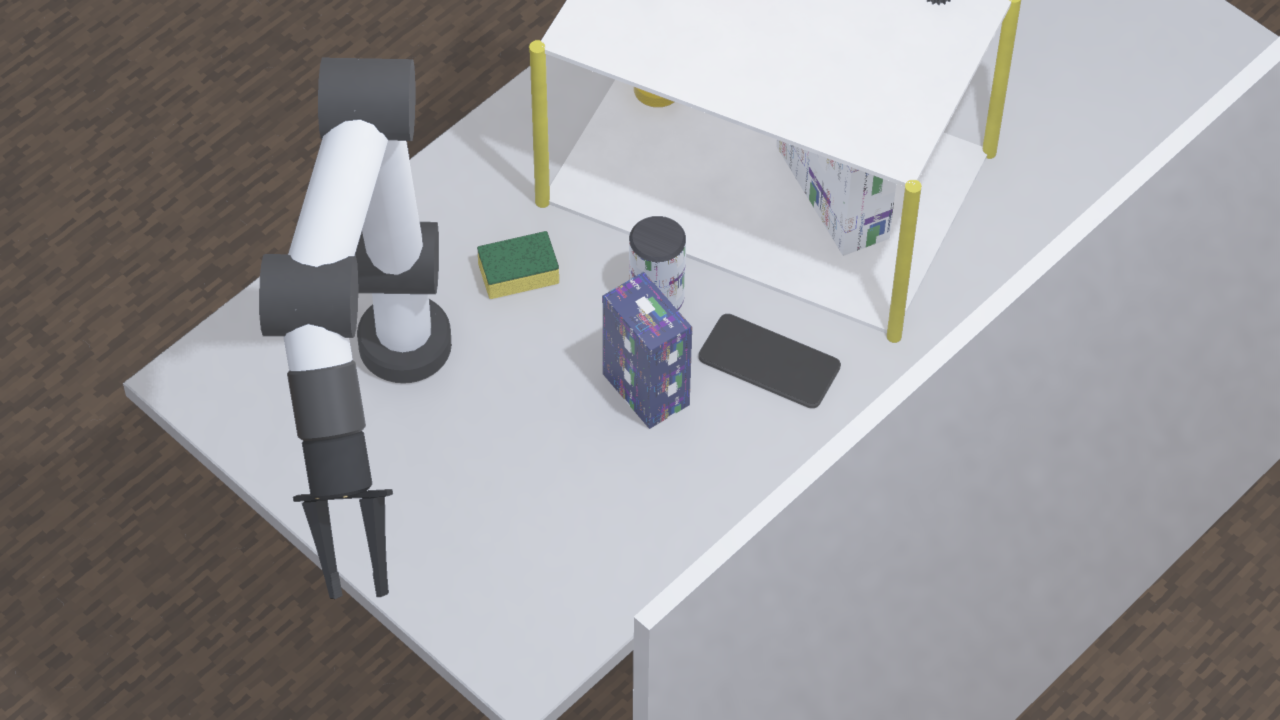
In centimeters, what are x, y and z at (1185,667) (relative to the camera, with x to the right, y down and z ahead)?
(72.7, 41.0, 419.2)

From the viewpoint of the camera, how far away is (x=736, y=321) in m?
3.693

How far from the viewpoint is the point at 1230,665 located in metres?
4.194

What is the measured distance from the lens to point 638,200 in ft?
12.443

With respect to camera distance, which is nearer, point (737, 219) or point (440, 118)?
point (737, 219)

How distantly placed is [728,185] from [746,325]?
0.207 meters

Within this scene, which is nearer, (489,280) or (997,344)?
(997,344)

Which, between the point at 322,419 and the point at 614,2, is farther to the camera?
the point at 614,2

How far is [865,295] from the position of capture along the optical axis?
3716mm

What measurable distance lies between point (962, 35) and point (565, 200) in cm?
53.6

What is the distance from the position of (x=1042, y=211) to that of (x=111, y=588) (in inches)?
54.01

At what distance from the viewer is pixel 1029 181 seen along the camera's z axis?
12.538 feet

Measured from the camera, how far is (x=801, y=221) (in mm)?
3776

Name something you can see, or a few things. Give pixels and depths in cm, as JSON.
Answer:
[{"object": "box", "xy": [646, 349], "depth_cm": 349.3}, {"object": "phone", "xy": [769, 360], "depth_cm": 366.2}]

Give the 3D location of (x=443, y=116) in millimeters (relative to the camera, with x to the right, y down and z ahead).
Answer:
(-294, -364, 4710)

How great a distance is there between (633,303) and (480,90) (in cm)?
128.6

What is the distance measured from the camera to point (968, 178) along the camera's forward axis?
3814 millimetres

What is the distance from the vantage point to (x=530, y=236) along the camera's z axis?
12.225ft
